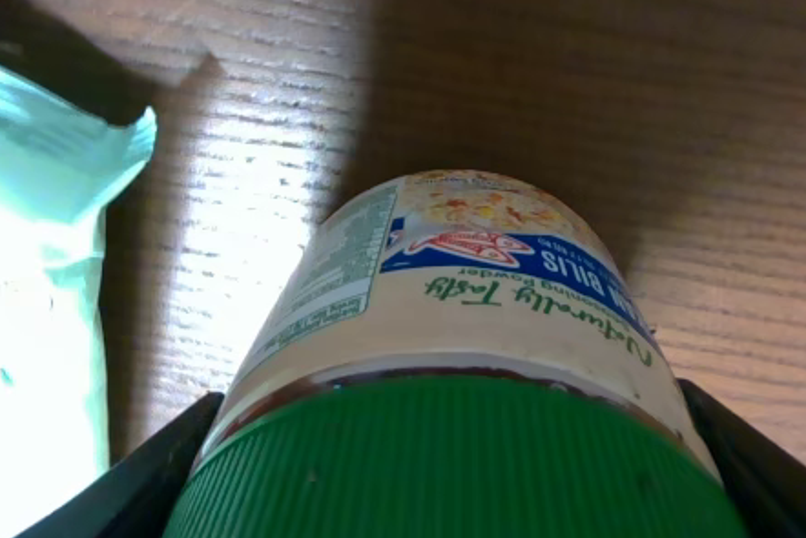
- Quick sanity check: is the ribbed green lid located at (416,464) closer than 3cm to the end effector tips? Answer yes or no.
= no
